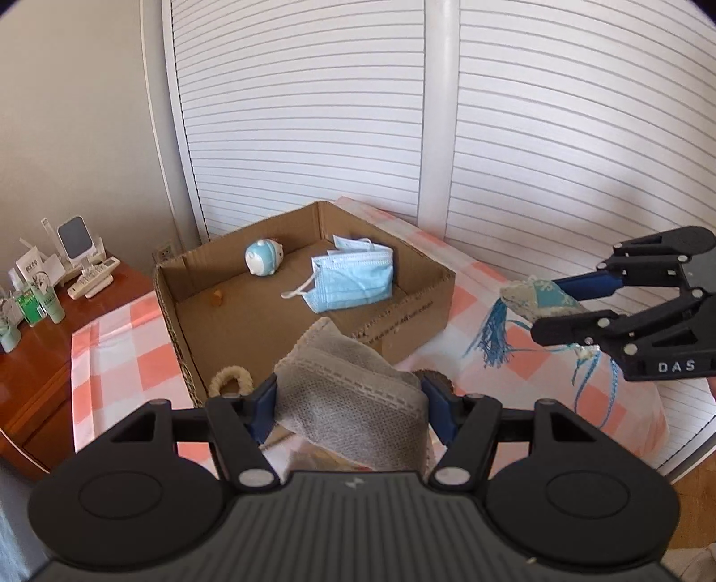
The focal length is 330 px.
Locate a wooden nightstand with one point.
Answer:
[45,349]

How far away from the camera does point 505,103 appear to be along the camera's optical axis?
1.205 feet

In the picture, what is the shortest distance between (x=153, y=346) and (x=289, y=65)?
1.823 ft

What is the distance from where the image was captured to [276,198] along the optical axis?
2.482 feet

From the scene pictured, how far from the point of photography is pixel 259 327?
1.172ft

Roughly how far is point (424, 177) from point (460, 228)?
10.1 centimetres

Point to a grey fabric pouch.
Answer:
(354, 399)

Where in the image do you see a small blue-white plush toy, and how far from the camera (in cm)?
(264,258), 40.2 cm

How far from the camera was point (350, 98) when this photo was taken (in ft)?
1.693

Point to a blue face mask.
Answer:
[354, 280]

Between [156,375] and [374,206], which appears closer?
[156,375]

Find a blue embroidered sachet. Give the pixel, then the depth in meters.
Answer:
[542,298], 0.181 meters

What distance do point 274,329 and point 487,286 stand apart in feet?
0.891

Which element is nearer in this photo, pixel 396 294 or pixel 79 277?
pixel 396 294

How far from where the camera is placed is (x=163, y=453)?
2.41 inches

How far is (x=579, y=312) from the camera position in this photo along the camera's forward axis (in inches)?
6.68

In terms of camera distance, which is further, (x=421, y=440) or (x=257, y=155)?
(x=257, y=155)

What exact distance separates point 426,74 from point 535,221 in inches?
10.73

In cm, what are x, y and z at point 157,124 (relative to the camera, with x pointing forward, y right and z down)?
(74.1, -57.0, -50.7)

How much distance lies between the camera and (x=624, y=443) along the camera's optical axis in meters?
0.224

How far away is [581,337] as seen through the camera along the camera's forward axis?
0.154 m

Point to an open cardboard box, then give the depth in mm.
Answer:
(405,309), 278 mm

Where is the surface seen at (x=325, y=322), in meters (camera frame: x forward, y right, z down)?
(0.164, -0.015, 0.010)
